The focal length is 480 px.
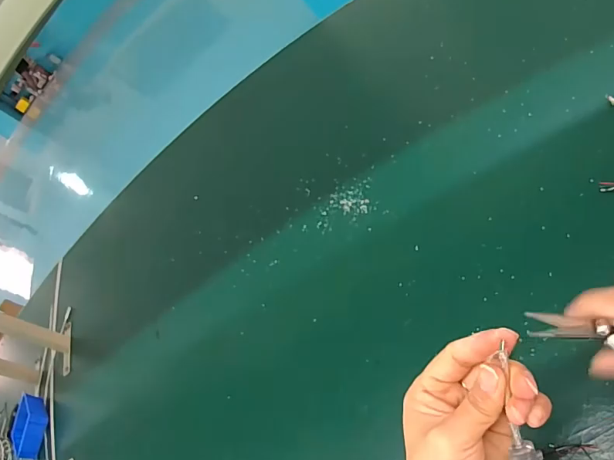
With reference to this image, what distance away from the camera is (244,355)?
0.607 m

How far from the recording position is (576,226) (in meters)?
0.416

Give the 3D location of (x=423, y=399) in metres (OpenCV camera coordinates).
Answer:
(0.063, 0.094, 0.246)

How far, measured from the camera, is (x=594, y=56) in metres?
0.486

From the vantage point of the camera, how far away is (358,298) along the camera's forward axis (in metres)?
0.537

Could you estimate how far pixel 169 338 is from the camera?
0.731m

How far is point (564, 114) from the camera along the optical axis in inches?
18.85

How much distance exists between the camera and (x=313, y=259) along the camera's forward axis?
605 mm

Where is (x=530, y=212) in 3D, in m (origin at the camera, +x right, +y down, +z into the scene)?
(0.229, -0.023, 0.453)

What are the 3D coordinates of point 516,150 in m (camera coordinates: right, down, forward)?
(0.232, -0.096, 0.498)

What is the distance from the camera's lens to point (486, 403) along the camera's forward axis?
21.6cm

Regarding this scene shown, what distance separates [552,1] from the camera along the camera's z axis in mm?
563
